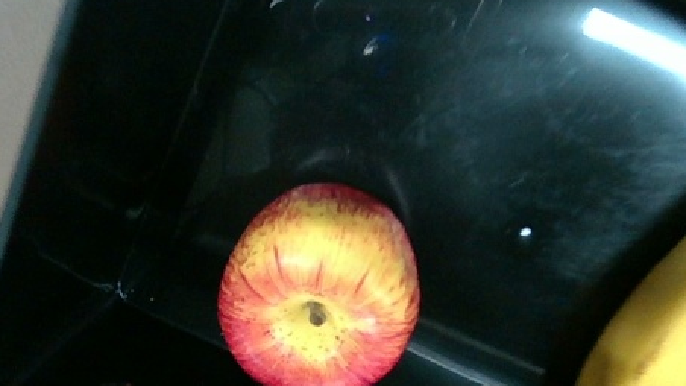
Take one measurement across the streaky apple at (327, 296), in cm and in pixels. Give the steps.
Real span ≈ 6.7 cm
Edge pixels: (234, 249), (411, 338)
Span in the image = √((411 − 234)² + (338 − 249)²) = 198 px
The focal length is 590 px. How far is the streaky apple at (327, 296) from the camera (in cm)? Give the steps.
Depth = focal length × real span / span in the image = 590 × 6.7 / 198 = 20.0 cm
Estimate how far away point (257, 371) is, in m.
0.202
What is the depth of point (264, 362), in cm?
19.9
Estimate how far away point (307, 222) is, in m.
0.192
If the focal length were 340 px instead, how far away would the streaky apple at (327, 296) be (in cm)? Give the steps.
Depth = focal length × real span / span in the image = 340 × 6.7 / 198 = 11.5 cm
